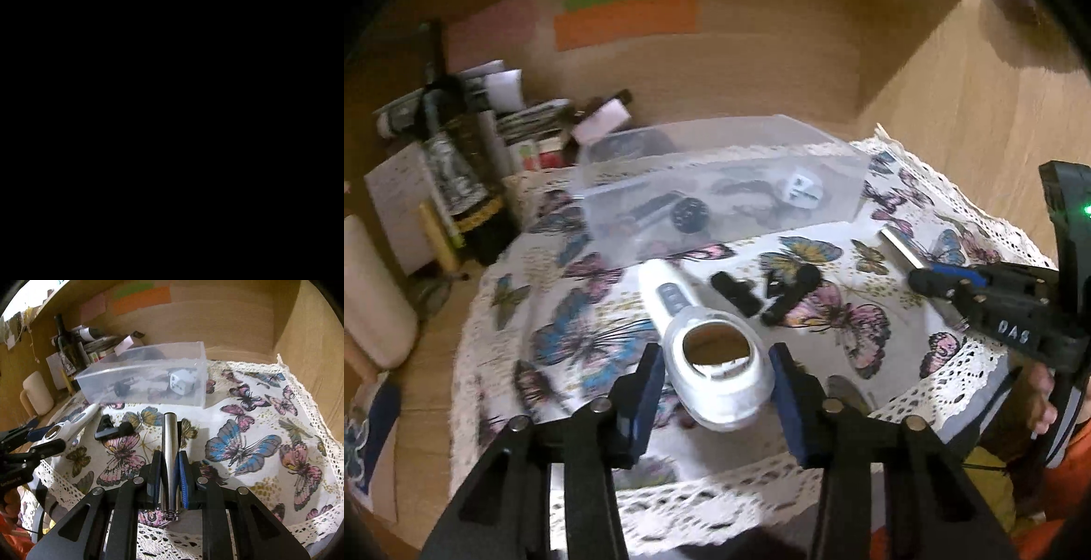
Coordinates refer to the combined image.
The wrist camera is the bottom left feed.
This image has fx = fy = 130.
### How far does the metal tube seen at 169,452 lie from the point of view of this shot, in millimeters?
The camera is 114 millimeters from the metal tube seen at 169,452.

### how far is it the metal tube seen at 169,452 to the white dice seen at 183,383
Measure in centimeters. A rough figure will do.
Looks like 11 centimeters.

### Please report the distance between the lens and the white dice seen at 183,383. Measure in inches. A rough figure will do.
7 inches, roughly.

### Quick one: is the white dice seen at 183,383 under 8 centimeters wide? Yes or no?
Yes.

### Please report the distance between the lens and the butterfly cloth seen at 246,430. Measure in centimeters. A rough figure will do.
That's 16 centimeters.

